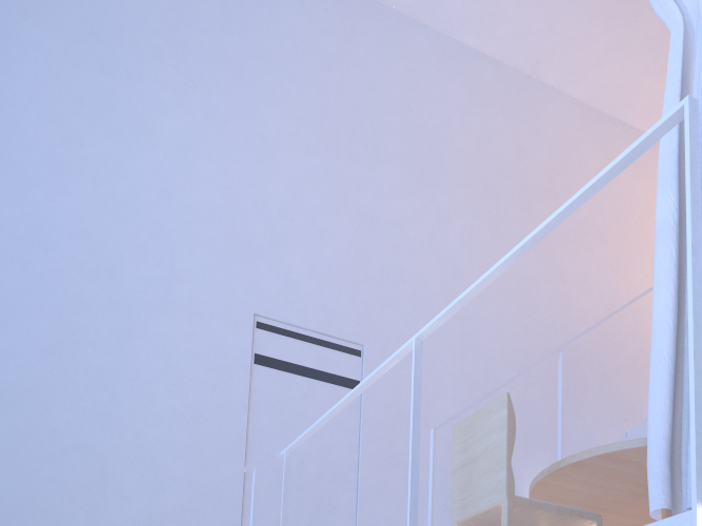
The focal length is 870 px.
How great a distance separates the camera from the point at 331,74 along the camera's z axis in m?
3.40

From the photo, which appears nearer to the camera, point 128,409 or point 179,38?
point 128,409

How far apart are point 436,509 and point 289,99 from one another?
4.57ft

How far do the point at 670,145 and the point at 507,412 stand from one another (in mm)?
508

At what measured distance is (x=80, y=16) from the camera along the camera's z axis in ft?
9.99

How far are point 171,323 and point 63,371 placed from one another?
0.35 meters

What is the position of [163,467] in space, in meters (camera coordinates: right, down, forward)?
(-0.53, 0.54, 2.47)

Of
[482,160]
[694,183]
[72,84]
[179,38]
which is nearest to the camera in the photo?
[694,183]

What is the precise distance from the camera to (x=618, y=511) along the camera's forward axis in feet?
6.45

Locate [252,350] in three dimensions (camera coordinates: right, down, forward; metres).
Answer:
(-0.30, 0.25, 2.79)

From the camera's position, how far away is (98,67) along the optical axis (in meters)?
2.99

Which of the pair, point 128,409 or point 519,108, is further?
point 519,108

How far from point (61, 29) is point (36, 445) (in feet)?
4.03

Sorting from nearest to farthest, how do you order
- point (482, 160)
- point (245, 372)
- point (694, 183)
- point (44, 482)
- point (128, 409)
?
point (694, 183), point (44, 482), point (128, 409), point (245, 372), point (482, 160)

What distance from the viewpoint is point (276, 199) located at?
3068mm

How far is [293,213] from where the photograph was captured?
3.07 meters

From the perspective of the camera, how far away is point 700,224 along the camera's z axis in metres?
1.10

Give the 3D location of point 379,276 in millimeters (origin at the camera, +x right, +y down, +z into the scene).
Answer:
(93, 44, 3117)

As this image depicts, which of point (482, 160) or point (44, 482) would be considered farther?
point (482, 160)

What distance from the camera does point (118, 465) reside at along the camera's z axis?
2416 millimetres

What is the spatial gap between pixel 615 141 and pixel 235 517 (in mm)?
2327

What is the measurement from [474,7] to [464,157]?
0.48 metres

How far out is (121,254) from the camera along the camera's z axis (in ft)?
8.97
